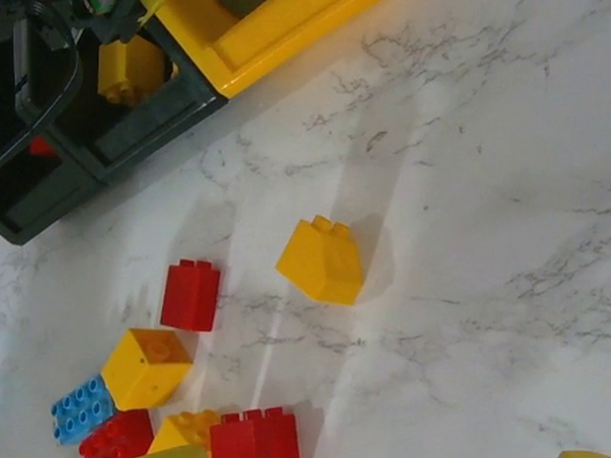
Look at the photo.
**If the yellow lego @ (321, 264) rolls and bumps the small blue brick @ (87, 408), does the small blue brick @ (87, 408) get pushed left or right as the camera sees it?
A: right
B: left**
B

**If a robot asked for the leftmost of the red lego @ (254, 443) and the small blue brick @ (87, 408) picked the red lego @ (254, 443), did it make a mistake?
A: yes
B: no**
A

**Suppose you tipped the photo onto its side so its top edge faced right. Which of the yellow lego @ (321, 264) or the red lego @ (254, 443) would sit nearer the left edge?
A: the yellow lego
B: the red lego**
B

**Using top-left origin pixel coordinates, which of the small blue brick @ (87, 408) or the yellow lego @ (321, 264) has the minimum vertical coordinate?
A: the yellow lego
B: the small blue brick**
A

